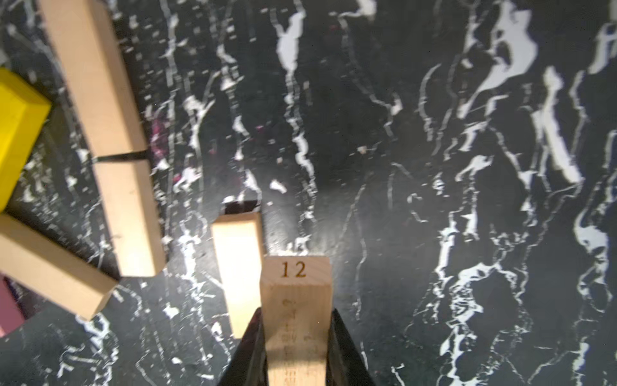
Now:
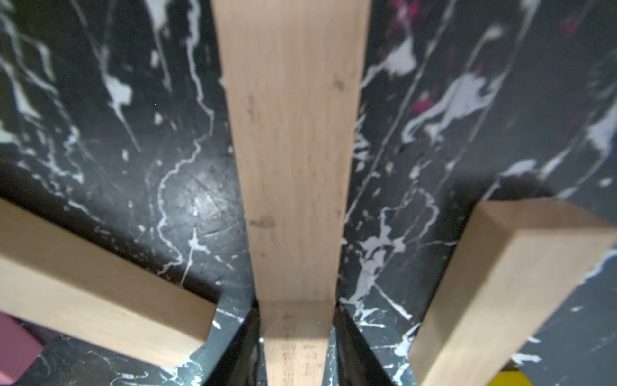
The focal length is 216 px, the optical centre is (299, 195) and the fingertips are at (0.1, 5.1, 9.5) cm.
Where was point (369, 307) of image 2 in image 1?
[200, 281]
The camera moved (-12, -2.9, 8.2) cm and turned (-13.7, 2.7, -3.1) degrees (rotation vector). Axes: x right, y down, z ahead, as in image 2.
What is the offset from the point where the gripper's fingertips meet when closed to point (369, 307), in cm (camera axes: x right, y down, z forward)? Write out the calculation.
Match in image 1: (200, 281)
Lens distortion: small
With the camera's turn undone = (200, 281) rotated by (13.7, -2.7, 3.1) degrees = (191, 221)
Parallax in x = 191 - 369 = -178 px
Pixels from centre = 191 - 299 = -108 px
Depth = (focal length * move right - pixels from centre * move ahead) / parallax = (216 * (-12) - (-108) * 8.2) / (-178) = (-2592 - (-885.6)) / (-178) = -1706.4 / (-178) = 9.6 cm
Right of the camera ~ 3.1 cm
Down from the camera ~ 4.6 cm
Offset = (right, down, depth) - fingertips = (3.1, 4.6, 9.6) - (0.1, 5.1, 9.5) = (3.0, -0.5, 0.1) cm
Between the fingers? maybe
